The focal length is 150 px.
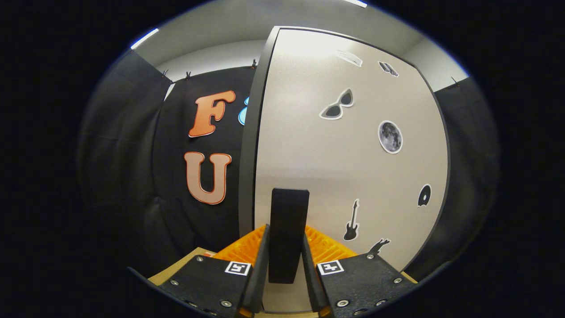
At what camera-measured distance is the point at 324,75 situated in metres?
0.146

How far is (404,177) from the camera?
0.432 ft

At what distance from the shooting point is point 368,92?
0.141 meters

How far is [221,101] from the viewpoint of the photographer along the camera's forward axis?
2.263 feet

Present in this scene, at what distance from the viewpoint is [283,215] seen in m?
0.107

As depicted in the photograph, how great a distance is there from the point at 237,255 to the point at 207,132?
28.44 inches

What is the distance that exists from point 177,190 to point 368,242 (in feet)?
2.864

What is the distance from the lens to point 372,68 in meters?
0.146

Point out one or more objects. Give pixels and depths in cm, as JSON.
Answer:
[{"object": "moon", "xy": [390, 137], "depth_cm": 13.6}, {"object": "door", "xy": [308, 146], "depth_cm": 13.9}, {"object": "guitar", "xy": [352, 224], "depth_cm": 12.9}, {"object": "dark edge strip", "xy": [251, 146], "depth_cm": 15.0}]

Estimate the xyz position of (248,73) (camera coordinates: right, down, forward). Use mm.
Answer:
(-210, -605, 731)

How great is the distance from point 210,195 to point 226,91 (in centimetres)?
64.2

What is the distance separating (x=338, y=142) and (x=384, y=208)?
10.4 centimetres

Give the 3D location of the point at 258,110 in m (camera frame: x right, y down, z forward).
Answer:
(-0.027, -0.062, 0.151)

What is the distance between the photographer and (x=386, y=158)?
0.134 m

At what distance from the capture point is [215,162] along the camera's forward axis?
24.63 inches

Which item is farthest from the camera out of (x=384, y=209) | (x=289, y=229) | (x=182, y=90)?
(x=182, y=90)

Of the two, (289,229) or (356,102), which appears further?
(356,102)

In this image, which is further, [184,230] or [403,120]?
[184,230]
